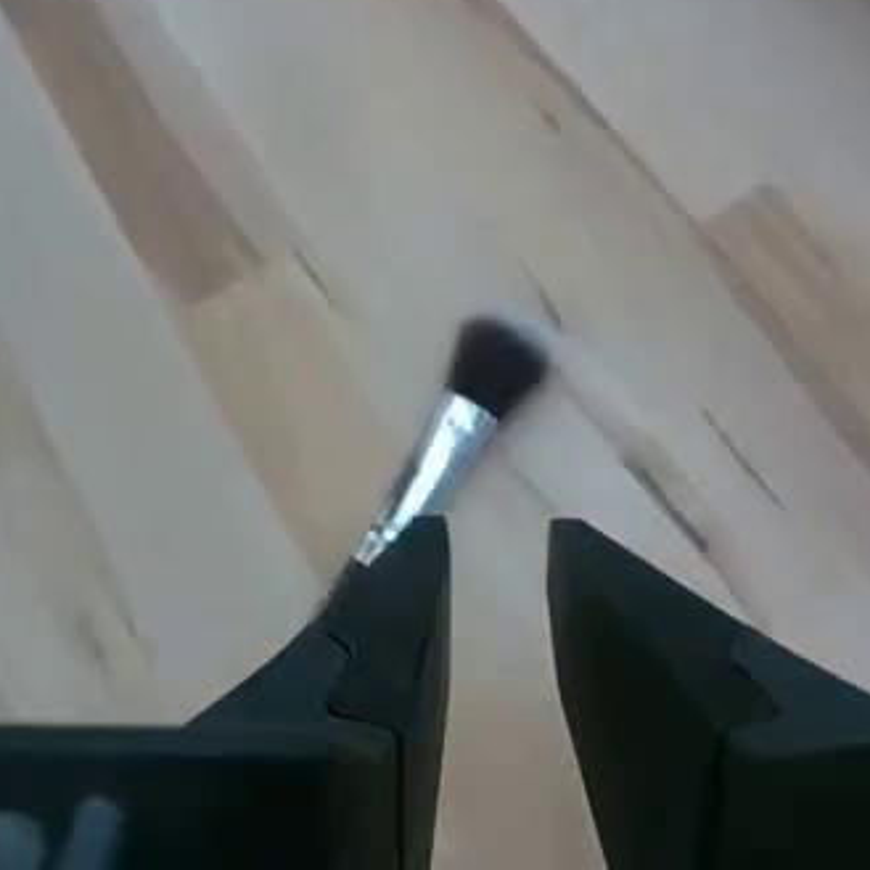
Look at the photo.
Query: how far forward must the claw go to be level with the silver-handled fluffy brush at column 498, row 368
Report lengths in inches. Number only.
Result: 4
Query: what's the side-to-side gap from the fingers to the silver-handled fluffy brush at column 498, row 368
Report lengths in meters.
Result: 0.01 to the right
